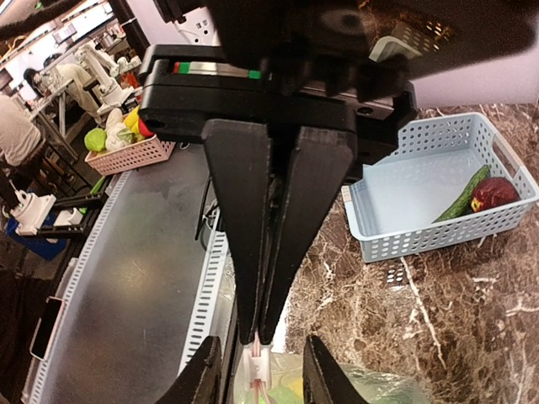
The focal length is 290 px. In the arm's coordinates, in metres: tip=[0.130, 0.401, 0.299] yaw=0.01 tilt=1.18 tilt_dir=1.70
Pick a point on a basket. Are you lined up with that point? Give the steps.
Basket: pixel (402, 191)
Where the gripper would land, going straight down: (262, 349)
Error right in the picture ≈ 0.164 m
Error up in the picture ≈ 0.286 m
Picture right, in the arm's axes = (cos(yaw), sin(yaw)) = (cos(0.01), sin(0.01)) = (1.000, 0.010)
Picture up, in the arm's axes = (-sin(yaw), cos(yaw)) = (-0.010, 1.000)
Move = error right × picture right + error up × picture up = 0.164 × (1.000, 0.010) + 0.286 × (-0.010, 1.000) = (0.161, 0.288) m
Goal = tip + move = (0.130, 0.401) + (0.161, 0.288) = (0.291, 0.689) m
Length of the move = √(0.161² + 0.288²) = 0.330 m
Lined up (within 0.02 m)? 0.330 ≥ 0.02, so no
